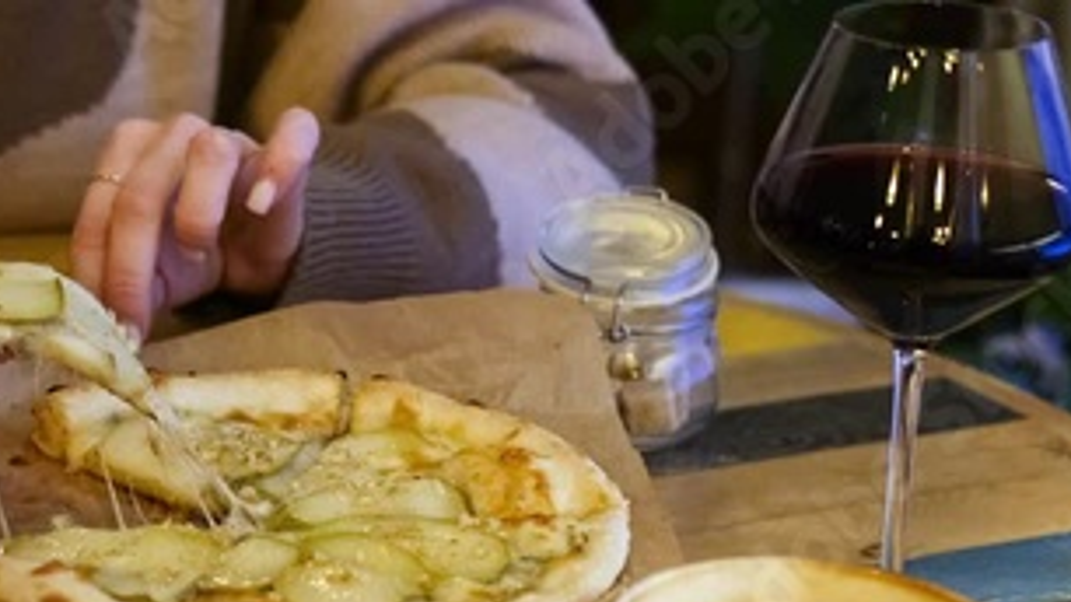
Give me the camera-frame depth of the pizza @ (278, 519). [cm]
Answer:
132 centimetres
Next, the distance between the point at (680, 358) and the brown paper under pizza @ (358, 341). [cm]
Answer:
12 centimetres
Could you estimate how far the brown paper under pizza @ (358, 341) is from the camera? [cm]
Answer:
145 centimetres
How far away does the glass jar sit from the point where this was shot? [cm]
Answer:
146 centimetres
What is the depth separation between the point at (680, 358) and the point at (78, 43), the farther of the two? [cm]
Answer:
27 centimetres
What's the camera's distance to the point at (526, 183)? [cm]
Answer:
164 centimetres
